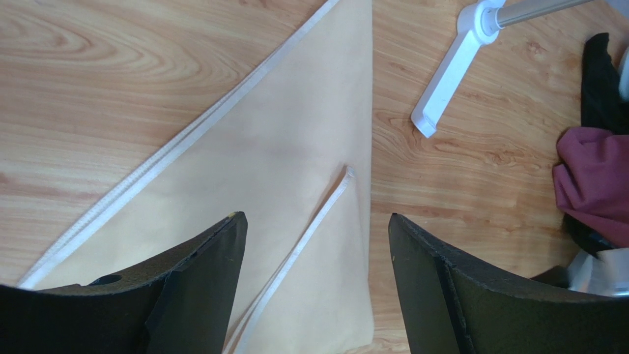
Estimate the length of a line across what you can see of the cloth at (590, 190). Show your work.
True size ≈ 18.2 cm
Endpoints: (590, 128), (590, 227)
Size in pixels = 227 - 128 = 99 px
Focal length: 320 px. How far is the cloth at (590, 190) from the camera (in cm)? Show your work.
Depth = focal length * true size / size in pixels = 320 * 18.2 / 99 = 58.8 cm
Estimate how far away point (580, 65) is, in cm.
58.3
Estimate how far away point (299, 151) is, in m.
0.346
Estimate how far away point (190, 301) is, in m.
0.085
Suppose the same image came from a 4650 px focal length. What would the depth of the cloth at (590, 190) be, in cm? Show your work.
Depth = focal length * true size / size in pixels = 4650 * 18.2 / 99 = 854.8 cm
